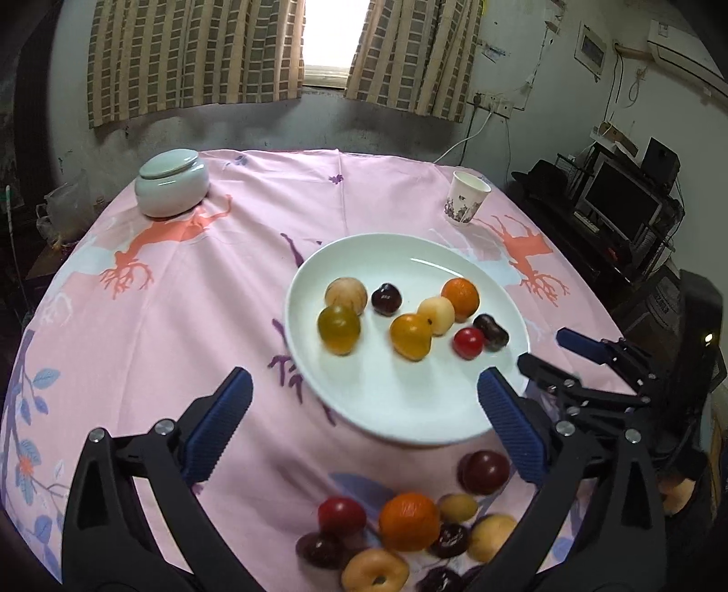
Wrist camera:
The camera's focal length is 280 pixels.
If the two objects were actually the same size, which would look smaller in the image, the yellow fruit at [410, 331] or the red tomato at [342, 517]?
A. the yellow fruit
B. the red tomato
A
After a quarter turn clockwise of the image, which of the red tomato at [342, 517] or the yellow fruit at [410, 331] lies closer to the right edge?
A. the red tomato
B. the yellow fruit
B
